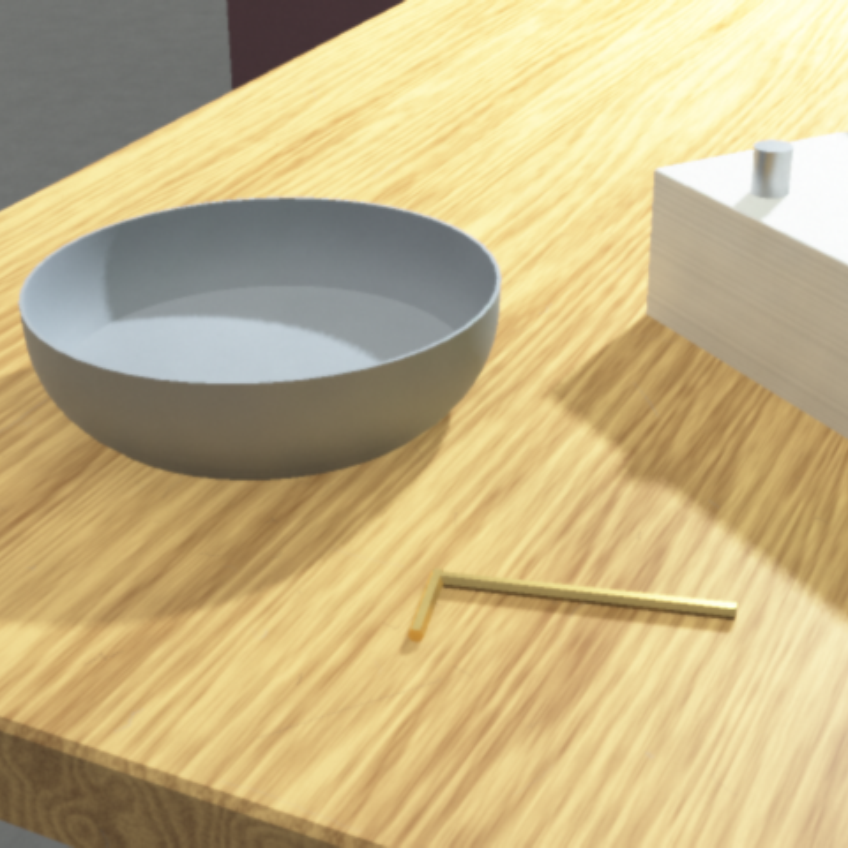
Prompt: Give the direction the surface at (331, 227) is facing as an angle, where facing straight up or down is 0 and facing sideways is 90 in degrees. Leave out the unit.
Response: 85

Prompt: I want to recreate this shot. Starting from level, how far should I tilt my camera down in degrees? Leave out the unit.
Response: 27

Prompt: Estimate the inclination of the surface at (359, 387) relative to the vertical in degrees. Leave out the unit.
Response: 2

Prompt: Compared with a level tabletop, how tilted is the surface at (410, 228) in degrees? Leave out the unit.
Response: 88

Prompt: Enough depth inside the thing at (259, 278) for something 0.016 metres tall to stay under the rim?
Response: Yes.

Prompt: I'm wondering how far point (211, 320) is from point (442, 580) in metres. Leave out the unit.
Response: 0.155

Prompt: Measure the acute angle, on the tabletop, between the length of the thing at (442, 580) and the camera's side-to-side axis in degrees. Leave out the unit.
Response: 12

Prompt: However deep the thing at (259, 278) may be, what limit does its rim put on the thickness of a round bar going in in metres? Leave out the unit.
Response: 0.133

